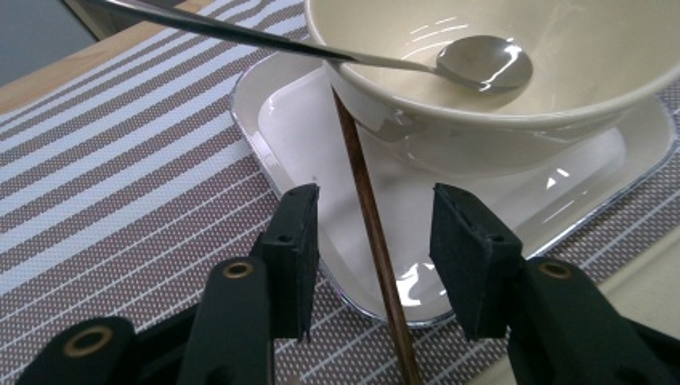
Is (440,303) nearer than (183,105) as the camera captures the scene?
Yes

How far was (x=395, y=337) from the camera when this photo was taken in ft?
0.353

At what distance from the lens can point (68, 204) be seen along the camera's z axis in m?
0.174

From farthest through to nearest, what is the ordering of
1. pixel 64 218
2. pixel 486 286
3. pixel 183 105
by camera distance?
pixel 183 105 > pixel 64 218 > pixel 486 286

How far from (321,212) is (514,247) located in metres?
0.095

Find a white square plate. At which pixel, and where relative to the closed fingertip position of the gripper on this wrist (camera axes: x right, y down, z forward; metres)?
[297,137], offset (-0.031, -0.034, 0.060)

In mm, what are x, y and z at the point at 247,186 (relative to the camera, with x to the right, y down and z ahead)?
(-43, -2, 165)

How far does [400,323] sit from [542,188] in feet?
0.277

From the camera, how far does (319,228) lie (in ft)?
0.479

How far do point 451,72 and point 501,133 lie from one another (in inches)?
3.02

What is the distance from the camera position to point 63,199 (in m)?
0.176

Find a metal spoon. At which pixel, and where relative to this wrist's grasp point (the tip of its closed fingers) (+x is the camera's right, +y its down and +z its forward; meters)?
(481, 64), offset (0.054, -0.064, 0.045)

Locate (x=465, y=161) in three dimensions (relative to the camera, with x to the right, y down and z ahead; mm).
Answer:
(40, -9, 108)

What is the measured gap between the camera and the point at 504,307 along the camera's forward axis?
67 millimetres

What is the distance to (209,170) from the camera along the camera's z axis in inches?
6.78

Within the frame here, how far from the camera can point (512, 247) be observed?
0.065 metres

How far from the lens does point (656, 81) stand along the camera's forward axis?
0.083 metres

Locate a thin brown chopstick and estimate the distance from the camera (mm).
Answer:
(372, 233), 121 mm

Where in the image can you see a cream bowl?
(562, 103)

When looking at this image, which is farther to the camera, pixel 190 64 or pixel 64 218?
pixel 190 64

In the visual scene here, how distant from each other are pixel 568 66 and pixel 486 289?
0.414ft
